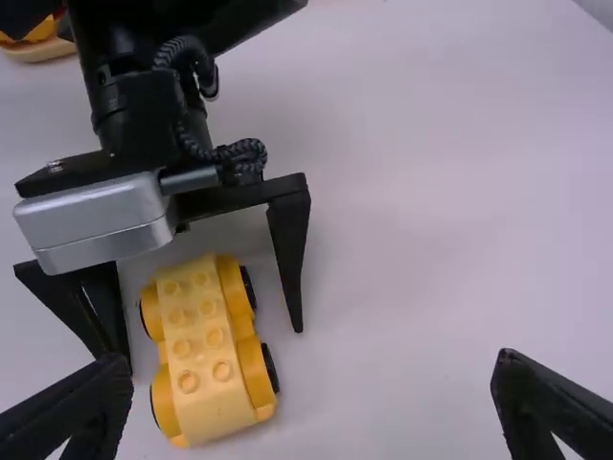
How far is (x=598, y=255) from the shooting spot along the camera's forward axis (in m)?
0.243

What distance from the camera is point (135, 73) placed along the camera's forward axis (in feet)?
0.501

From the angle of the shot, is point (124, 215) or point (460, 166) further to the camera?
point (460, 166)

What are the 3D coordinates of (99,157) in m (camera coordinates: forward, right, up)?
(0.146, -0.081, 0.030)

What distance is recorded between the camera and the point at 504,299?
0.230m

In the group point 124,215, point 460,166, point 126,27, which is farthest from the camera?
point 460,166

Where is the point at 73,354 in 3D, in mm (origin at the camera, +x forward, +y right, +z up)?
(218, -137, -70)

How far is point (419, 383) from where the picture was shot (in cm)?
20.6

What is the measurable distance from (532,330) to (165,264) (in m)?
0.230

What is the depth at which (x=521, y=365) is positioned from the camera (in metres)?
0.082

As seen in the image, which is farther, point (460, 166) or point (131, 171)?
point (460, 166)

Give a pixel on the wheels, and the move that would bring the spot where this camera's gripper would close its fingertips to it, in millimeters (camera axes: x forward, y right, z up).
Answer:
[164,403], offset (80, -68, -44)

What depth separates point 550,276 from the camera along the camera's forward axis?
0.775 ft

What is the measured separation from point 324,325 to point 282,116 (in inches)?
6.98

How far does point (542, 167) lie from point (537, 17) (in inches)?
7.93

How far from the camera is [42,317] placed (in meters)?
0.229

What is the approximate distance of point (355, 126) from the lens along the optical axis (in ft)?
0.995

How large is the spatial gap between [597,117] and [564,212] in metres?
0.109
